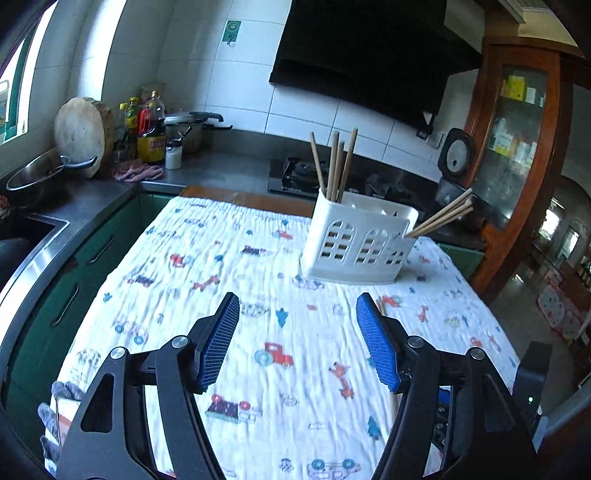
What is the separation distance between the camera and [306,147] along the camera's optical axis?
1.098 meters

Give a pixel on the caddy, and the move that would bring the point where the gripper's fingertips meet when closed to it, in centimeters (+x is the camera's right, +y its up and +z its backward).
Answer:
(354, 240), offset (8.9, 3.2, -22.3)

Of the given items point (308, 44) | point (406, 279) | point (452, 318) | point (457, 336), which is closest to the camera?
point (457, 336)

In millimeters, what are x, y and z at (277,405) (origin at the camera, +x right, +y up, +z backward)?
(-22, -177, -195)

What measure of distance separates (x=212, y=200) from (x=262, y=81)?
0.762 meters

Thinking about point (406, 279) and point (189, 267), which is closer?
point (189, 267)

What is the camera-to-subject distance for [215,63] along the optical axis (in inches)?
32.32

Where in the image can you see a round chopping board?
[81,133]

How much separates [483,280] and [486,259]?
115mm

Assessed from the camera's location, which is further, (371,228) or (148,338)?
(371,228)

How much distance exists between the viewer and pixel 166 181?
629mm

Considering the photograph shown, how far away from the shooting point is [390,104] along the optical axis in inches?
37.69

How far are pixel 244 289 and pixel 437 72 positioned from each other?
1.357 m

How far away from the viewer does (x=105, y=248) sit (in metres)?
0.458

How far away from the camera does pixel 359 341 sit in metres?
0.291

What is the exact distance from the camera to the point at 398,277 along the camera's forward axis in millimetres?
450

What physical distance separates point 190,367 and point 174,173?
0.798 meters

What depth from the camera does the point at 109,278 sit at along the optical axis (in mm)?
261

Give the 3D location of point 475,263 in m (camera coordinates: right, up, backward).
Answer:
(0.921, -0.131, -0.918)
